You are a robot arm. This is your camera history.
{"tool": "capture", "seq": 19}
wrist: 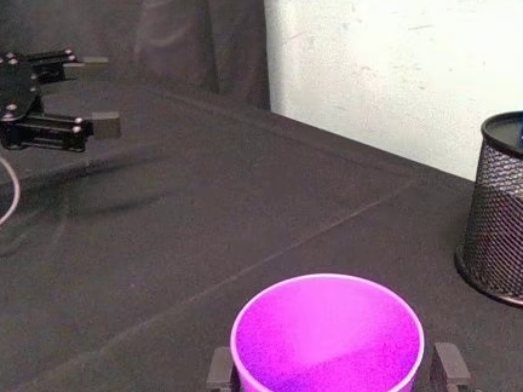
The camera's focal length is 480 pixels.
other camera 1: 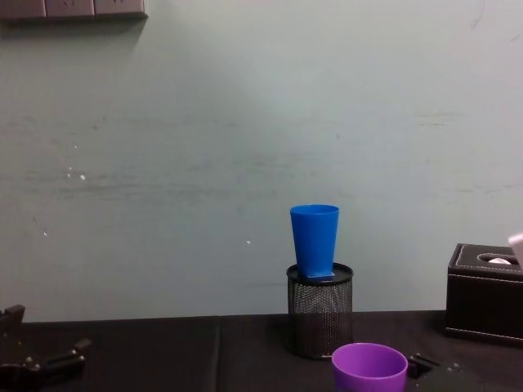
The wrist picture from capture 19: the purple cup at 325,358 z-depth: 16.8 cm
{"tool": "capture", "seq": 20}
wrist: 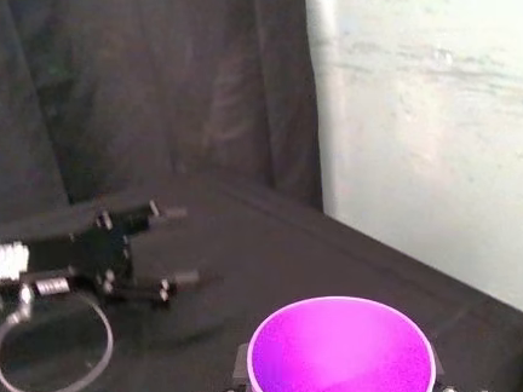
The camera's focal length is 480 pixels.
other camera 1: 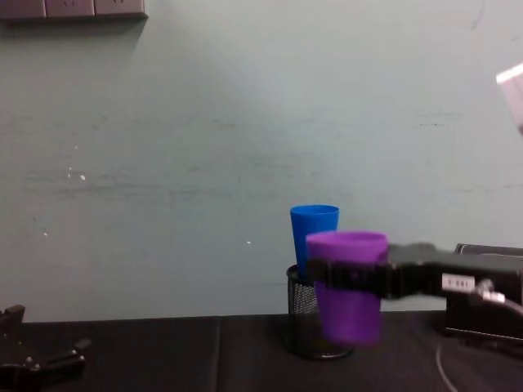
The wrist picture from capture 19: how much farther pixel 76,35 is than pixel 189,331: 52.0 cm
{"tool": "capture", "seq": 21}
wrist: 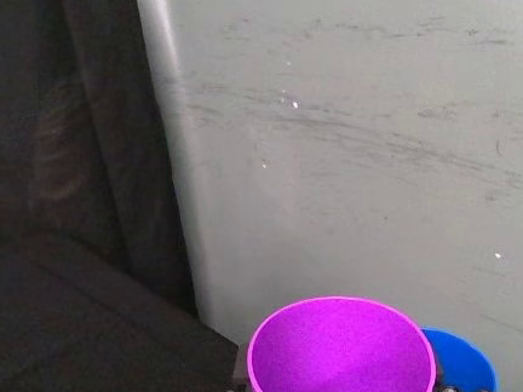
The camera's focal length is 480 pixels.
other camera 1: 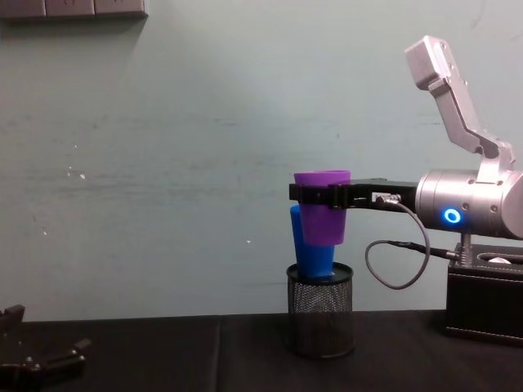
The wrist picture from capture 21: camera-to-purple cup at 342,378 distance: 16.4 cm
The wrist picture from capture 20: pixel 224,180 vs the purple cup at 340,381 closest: the purple cup at 340,381
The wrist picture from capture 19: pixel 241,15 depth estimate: 90.5 cm
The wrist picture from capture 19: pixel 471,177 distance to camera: 73.5 cm
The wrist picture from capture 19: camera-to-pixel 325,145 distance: 53.3 cm
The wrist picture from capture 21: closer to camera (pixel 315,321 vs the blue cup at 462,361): pixel 315,321
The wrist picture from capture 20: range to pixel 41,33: 73.8 cm
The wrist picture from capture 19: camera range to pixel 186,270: 33.4 cm
